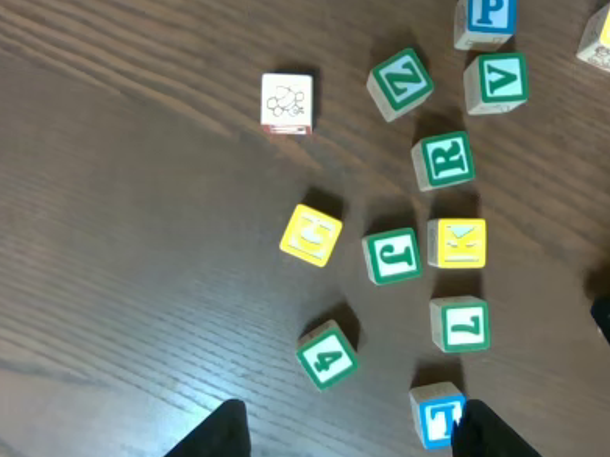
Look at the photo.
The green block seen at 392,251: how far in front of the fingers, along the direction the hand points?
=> 207 millimeters
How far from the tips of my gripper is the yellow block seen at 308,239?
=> 216 millimeters
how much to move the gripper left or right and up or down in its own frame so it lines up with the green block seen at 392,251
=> 27 millimeters to the right; 65 millimeters down
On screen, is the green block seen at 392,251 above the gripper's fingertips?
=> yes
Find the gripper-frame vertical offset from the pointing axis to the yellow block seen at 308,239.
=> 57 millimeters down
